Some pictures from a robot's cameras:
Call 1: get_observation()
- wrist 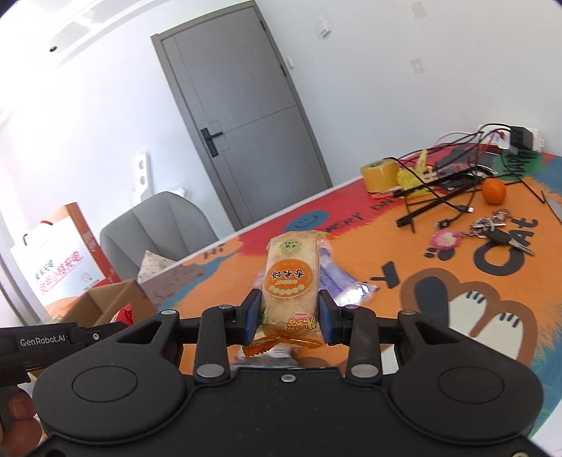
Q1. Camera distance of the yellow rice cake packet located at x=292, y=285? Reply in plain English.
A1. The camera's distance to the yellow rice cake packet located at x=292, y=285 comes out to 0.13 meters.

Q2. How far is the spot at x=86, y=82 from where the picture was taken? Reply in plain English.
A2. The depth of the spot at x=86, y=82 is 1.39 meters.

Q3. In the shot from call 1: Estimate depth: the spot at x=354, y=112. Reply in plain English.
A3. The depth at the spot at x=354, y=112 is 1.25 meters.

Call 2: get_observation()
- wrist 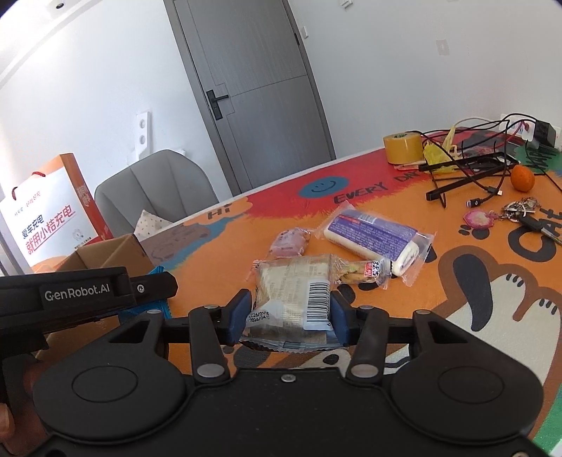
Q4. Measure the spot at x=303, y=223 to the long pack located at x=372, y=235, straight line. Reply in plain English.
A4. The straight-line distance between the spot at x=303, y=223 and the long pack located at x=372, y=235 is 0.14 meters.

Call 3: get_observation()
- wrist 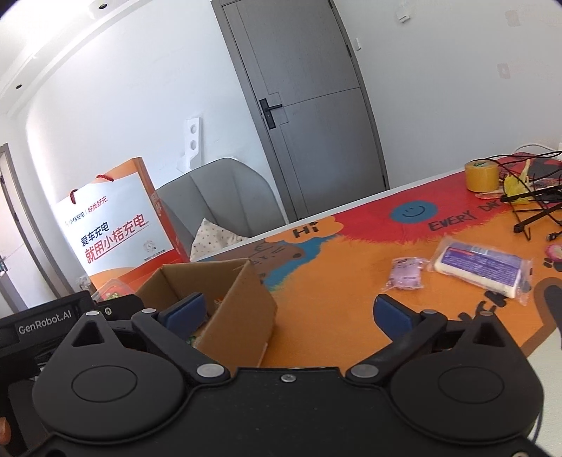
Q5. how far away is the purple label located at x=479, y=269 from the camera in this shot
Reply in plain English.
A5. The range from the camera to the purple label located at x=479, y=269 is 0.24 meters.

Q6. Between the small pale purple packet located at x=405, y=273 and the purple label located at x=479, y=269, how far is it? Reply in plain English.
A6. The real-world distance between the purple label located at x=479, y=269 and the small pale purple packet located at x=405, y=273 is approximately 0.09 meters.

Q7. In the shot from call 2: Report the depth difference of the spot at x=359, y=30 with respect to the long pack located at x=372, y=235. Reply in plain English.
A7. The spot at x=359, y=30 is farther from the camera than the long pack located at x=372, y=235 by 0.67 meters.

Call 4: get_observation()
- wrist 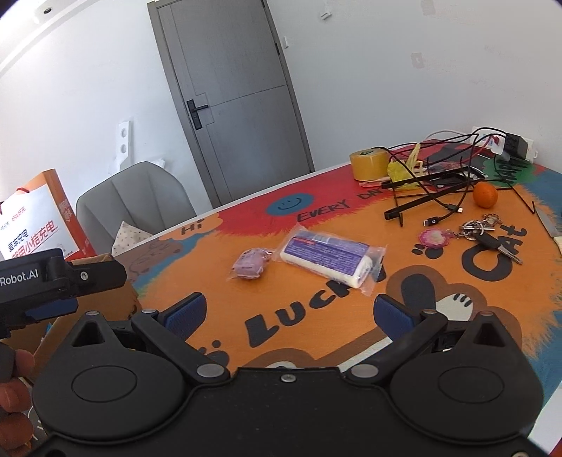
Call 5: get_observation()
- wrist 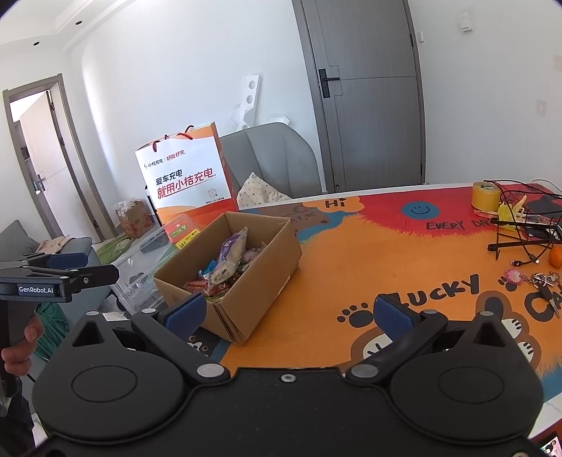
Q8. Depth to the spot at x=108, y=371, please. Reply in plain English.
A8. The camera is separated from the spot at x=108, y=371 by 0.05 meters.

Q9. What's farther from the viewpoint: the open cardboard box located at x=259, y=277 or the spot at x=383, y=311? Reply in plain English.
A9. Of the open cardboard box located at x=259, y=277 and the spot at x=383, y=311, the one sitting further away is the open cardboard box located at x=259, y=277.

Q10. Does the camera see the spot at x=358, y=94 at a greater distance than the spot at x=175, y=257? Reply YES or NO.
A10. YES

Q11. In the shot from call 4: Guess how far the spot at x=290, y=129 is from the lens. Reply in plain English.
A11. The picture puts the spot at x=290, y=129 at a depth of 1.97 meters.

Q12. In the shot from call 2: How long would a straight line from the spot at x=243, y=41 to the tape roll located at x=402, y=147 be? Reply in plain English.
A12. The vector from the spot at x=243, y=41 to the tape roll located at x=402, y=147 has a length of 1.73 meters.

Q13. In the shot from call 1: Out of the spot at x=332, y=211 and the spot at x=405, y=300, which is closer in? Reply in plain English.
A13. Depth-wise, of the spot at x=332, y=211 and the spot at x=405, y=300, the nearer is the spot at x=405, y=300.

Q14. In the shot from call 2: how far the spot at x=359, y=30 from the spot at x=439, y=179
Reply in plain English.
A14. The real-world distance between the spot at x=359, y=30 and the spot at x=439, y=179 is approximately 1.03 meters.

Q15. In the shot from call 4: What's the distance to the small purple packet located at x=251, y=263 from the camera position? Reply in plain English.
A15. The small purple packet located at x=251, y=263 appears at a camera distance of 0.32 meters.

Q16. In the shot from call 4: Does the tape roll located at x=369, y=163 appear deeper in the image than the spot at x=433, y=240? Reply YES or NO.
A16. YES

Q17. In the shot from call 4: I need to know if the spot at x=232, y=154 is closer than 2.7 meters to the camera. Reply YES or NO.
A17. YES

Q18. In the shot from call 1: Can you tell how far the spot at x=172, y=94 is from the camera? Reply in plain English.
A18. The estimated depth of the spot at x=172, y=94 from the camera is 1.65 meters.

